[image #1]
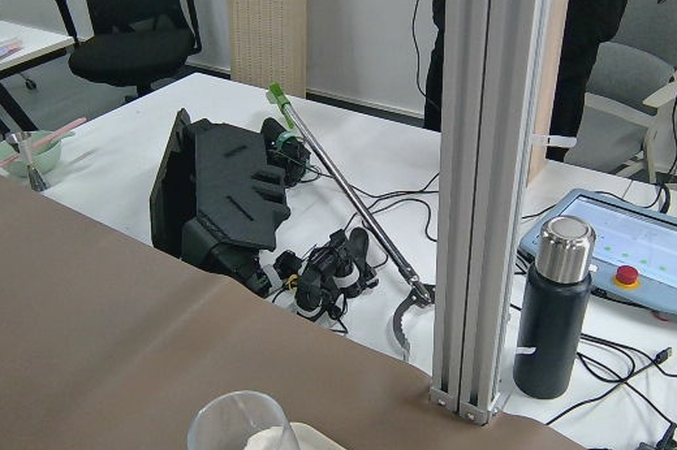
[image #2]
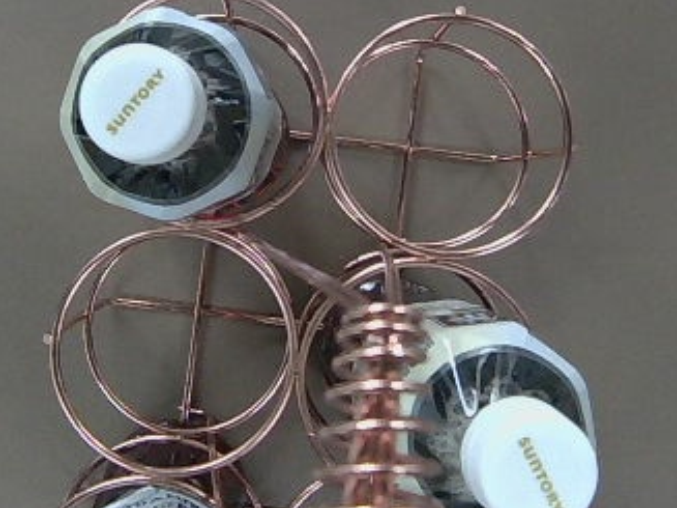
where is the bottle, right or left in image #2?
left
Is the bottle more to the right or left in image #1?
right
